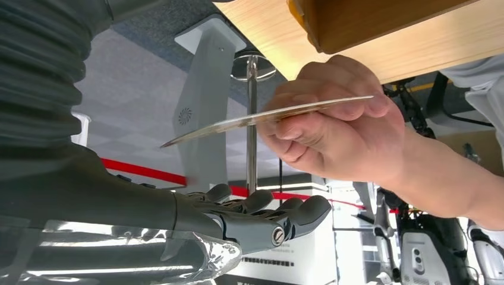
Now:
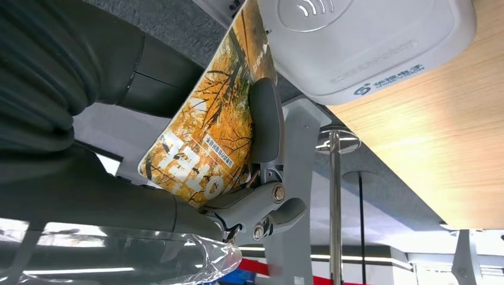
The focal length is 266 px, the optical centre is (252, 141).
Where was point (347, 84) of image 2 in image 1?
out of view
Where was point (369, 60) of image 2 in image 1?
out of view
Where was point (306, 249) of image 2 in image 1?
[222, 161]
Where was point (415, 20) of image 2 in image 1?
out of view
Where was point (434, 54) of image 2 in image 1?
out of view
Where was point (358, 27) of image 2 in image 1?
out of view
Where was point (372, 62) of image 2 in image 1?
out of view
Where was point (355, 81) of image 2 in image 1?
out of view
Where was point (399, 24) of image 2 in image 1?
out of view
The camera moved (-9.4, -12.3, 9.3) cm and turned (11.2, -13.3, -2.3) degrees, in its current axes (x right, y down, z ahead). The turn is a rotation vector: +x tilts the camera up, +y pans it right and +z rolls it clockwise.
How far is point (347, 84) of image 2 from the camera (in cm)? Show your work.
Same point in image 1: out of view, so can't triangulate
Depth: about 14.1 cm
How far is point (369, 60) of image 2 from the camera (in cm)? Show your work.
Same point in image 1: out of view, so can't triangulate
Depth: about 12.6 cm
